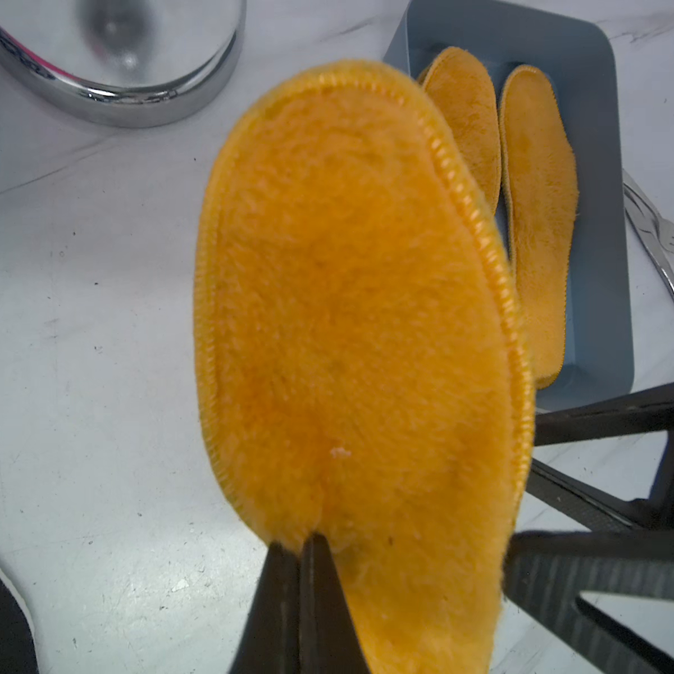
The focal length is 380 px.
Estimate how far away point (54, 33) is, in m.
0.18
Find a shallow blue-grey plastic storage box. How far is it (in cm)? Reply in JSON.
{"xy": [511, 36], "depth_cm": 27.2}
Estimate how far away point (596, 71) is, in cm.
28.5
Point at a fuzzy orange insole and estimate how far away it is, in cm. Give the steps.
Position in the image: (365, 380)
Opposite edges: (196, 375), (527, 363)
Size in the image = √((527 − 196)² + (375 − 363)²) = 331 px
Physical size ≈ 7.6 cm
Depth = focal length × physical size / size in the image = 380 × 7.6 / 331 = 8.7 cm
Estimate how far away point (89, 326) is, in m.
0.21
